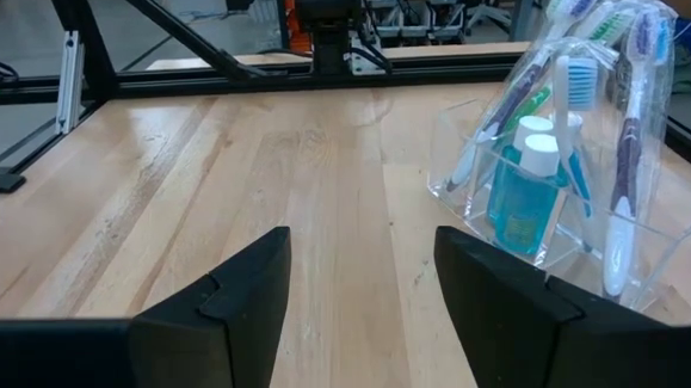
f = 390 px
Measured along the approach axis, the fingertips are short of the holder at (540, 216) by 15.2 cm.
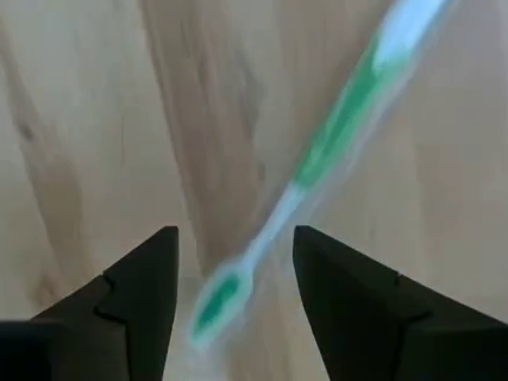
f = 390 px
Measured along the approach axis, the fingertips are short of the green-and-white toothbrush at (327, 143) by 3.6 cm.
